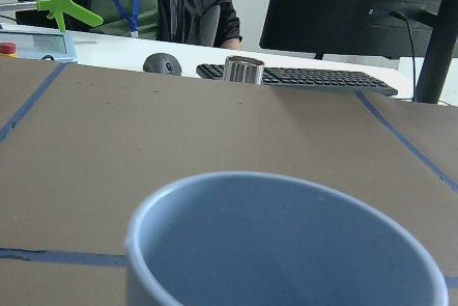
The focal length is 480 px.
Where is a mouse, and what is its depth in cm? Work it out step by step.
Pixel: (158, 62)
Edge pixels: (145, 61), (179, 65)
Apparent size = √((179 - 145)² + (65 - 61)²) = 34 px
Actual size ≈ 7.4 cm
Depth = focal length × actual size / apparent size = 480 × 7.4 / 34 = 104.5 cm
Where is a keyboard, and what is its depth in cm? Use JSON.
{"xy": [323, 80], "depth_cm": 107.5}
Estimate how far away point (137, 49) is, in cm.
120.0
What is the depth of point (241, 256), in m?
0.163
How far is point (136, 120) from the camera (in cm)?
47.7
